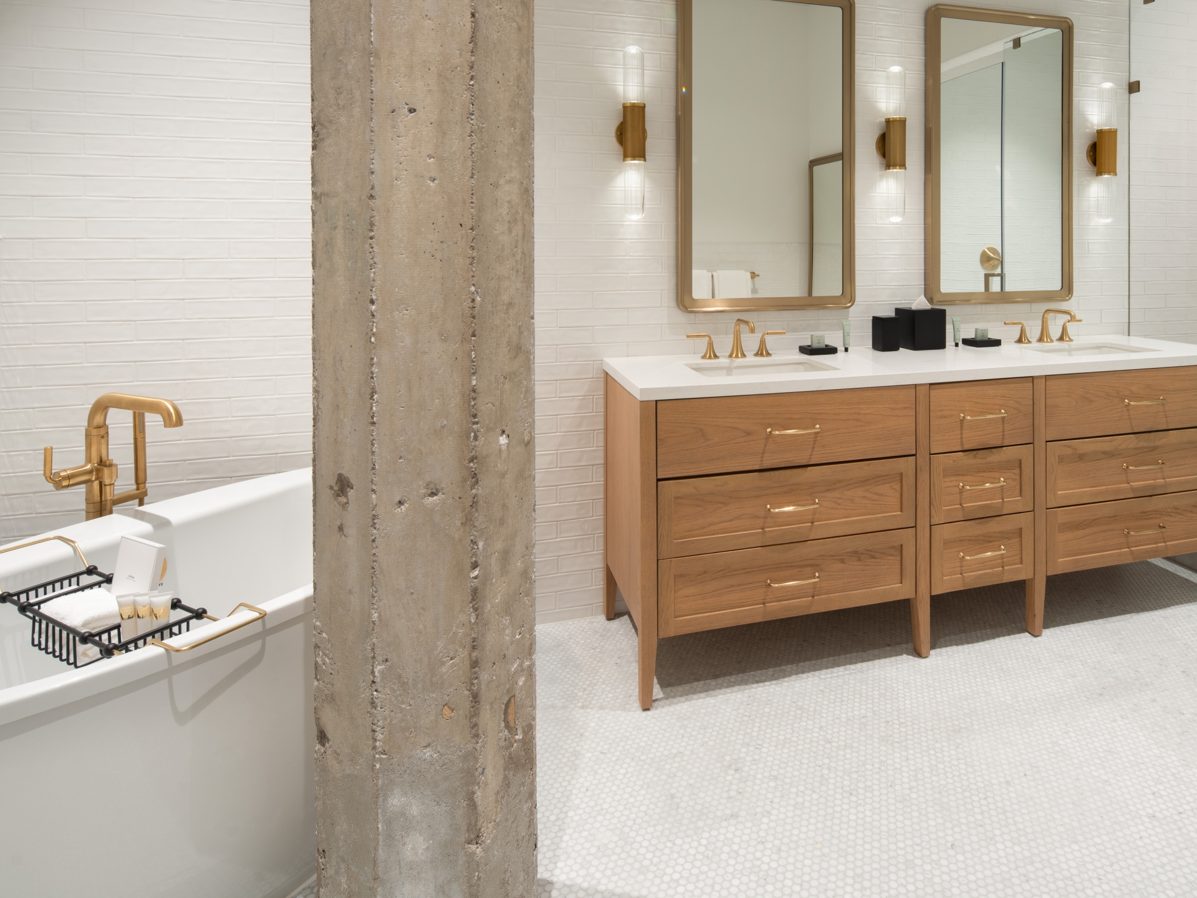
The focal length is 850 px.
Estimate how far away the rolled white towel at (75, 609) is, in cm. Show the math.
Edges: (43, 613), (115, 596)
Physical span ≈ 14.5 cm
Span in the image = sqrt((115 - 43)^2 + (613 - 596)^2) = 74 px
Distance = focal length * physical span / span in the image = 850 * 14.5 / 74 = 166.6 cm
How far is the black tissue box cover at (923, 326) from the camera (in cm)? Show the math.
Edges: (894, 313), (946, 313)
Physical span ≈ 18.5 cm
Span in the image = 946 - 894 = 52 px
Distance = focal length * physical span / span in the image = 850 * 18.5 / 52 = 302.4 cm
